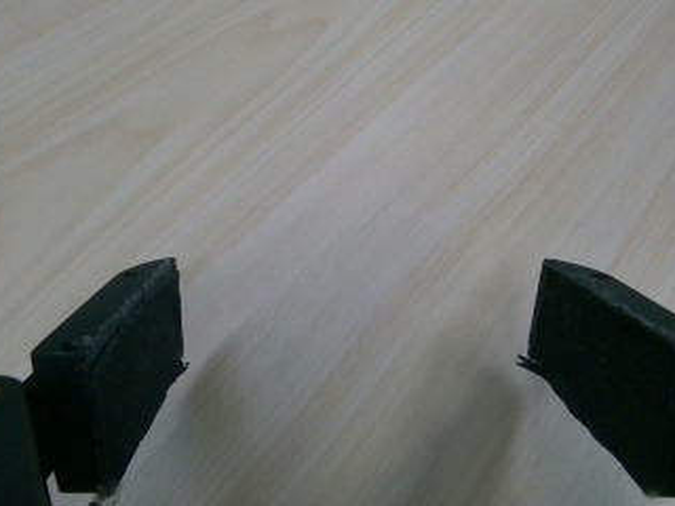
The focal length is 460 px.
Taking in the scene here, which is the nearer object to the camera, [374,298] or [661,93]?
[374,298]

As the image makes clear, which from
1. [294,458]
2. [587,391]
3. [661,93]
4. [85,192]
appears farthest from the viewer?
[661,93]

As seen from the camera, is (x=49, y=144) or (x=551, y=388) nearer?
(x=551, y=388)

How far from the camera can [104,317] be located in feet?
0.23

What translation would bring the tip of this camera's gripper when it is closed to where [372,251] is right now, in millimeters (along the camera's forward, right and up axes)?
(15, 5, 8)

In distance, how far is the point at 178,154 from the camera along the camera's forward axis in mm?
146

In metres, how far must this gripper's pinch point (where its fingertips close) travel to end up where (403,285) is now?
0.02

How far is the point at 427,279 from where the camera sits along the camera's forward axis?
0.12 meters

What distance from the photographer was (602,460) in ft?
0.34

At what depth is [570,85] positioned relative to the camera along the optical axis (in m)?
0.16

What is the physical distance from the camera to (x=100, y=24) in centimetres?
18.1

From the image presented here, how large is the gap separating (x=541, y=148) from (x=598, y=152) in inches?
0.69

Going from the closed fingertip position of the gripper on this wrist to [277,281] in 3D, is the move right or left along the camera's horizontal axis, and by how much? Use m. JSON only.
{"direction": "left", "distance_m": 0.021}

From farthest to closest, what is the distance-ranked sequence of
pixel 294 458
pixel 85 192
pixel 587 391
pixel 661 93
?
pixel 661 93 > pixel 85 192 > pixel 294 458 > pixel 587 391

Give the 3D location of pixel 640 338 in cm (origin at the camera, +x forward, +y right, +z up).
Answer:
(7.1, 4.6, -1.3)

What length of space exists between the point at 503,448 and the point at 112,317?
8.7cm

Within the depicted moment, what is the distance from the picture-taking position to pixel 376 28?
0.586 feet

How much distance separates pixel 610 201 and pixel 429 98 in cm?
6.6

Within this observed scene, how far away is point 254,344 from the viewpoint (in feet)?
0.38

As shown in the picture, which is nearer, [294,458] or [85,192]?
[294,458]

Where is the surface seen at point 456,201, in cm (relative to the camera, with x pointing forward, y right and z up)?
(13.8, 3.5, 1.5)

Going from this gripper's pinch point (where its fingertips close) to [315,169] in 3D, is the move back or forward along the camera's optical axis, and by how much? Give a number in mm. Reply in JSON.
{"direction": "forward", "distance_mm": 30}

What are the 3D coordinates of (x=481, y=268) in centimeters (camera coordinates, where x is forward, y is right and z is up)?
(12.7, 3.9, -0.4)

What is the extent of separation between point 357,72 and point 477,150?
53mm

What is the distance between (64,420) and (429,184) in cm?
11.2

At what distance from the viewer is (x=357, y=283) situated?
124 mm

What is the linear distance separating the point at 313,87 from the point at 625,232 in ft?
0.36
